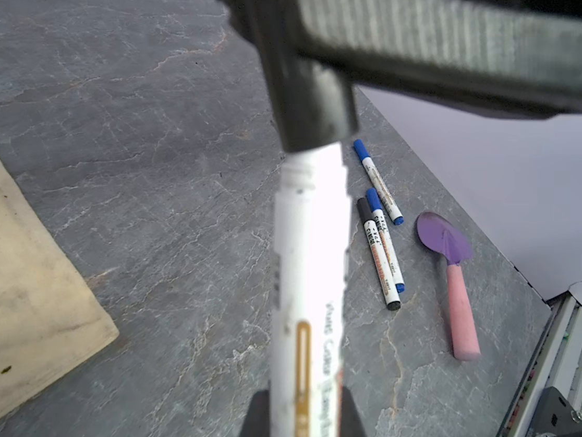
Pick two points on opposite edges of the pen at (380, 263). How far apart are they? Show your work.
True size ≈ 13.5 cm
Opposite edges: (360, 198), (395, 309)
Size in pixels = sqrt((395 - 360)^2 + (309 - 198)^2) = 116 px
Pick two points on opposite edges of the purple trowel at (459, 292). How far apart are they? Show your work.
True size ≈ 18.3 cm
Opposite edges: (436, 214), (479, 355)
Size in pixels = sqrt((479 - 436)^2 + (355 - 214)^2) = 147 px
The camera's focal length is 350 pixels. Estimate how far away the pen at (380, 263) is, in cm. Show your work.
Distance from the camera = focal length * true size / size in pixels = 350 * 13.5 / 116 = 40.7 cm
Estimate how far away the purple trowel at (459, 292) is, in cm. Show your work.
Distance from the camera = focal length * true size / size in pixels = 350 * 18.3 / 147 = 43.6 cm
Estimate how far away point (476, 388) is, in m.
0.368
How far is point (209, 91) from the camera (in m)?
0.448
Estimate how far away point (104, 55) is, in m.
0.400
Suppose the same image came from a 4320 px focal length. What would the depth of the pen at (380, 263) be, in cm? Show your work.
Distance from the camera = focal length * true size / size in pixels = 4320 * 13.5 / 116 = 502.8 cm
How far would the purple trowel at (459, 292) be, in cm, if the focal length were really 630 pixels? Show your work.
Distance from the camera = focal length * true size / size in pixels = 630 * 18.3 / 147 = 78.4 cm
